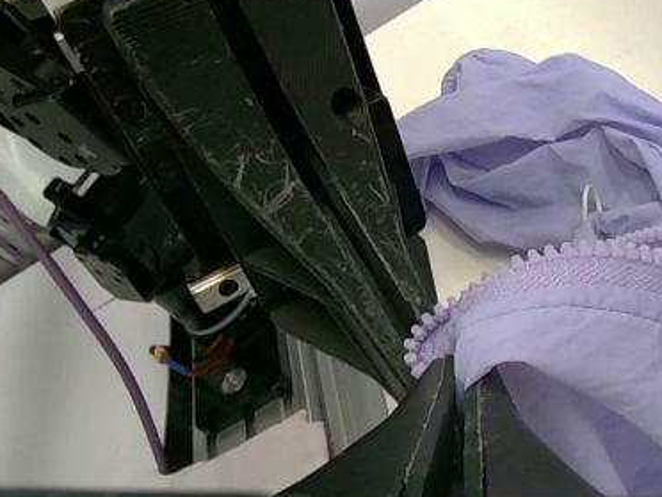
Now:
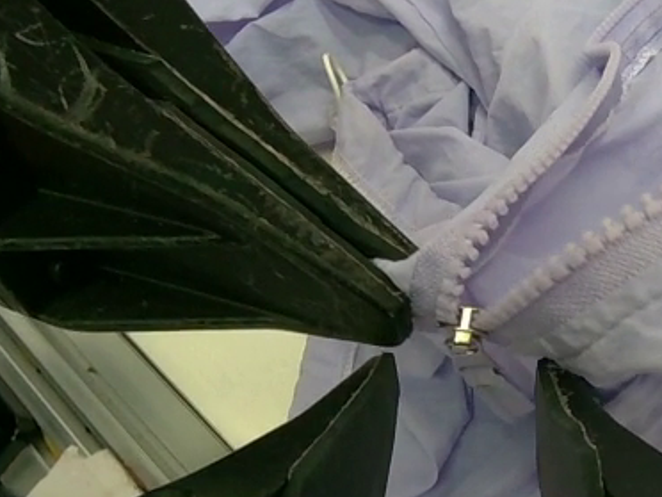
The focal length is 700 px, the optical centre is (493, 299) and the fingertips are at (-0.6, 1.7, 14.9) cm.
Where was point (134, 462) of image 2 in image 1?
[336, 440]
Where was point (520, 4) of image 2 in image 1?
out of view
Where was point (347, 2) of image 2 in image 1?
[621, 149]
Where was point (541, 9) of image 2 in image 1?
out of view
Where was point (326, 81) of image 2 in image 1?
[582, 206]
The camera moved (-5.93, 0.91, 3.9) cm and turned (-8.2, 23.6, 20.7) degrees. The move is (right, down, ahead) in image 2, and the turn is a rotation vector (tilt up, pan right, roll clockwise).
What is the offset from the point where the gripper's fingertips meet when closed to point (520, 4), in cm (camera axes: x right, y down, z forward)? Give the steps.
Match in image 1: out of view, so can't triangulate
Estimated depth ~ 26.6 cm
Right of the camera = (x - centre x) * depth / focal length = (520 - 493) * 26.6 / 700 = 1.0 cm
Down from the camera = (y - centre y) * depth / focal length = (4 - 299) * 26.6 / 700 = -11.2 cm
From the fingertips = (right, down, depth) - fingertips = (1.0, -11.2, 26.6) - (-0.6, 1.7, 14.9) = (1.6, -12.9, 11.7) cm
Between the fingers? no
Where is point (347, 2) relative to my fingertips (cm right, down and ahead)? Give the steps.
Match in image 1: (621, 149)
Lens distortion: small
With the camera's turn undone = (621, 149) rotated by (8.2, -23.6, -20.7) degrees = (247, 51)
Shift in x = 247 - 347 = -100 px
Pixels from centre = 247 - 493 = -246 px
Depth = (focal length * move right - pixels from centre * move ahead) / shift = (700 * (-5.93) - (-246) * 3.9) / (-100) = (-4151 - (-959.4)) / (-100) = -3191.6 / (-100) = 31.9 cm
Right of the camera = (x - centre x) * depth / focal length = (347 - 493) * 31.9 / 700 = -6.7 cm
Down from the camera = (y - centre y) * depth / focal length = (2 - 299) * 31.9 / 700 = -13.5 cm
From the fingertips = (right, down, depth) - fingertips = (-6.7, -13.5, 31.9) - (-0.6, 1.7, 14.9) = (-6.1, -15.2, 17.0) cm
Between the fingers? no
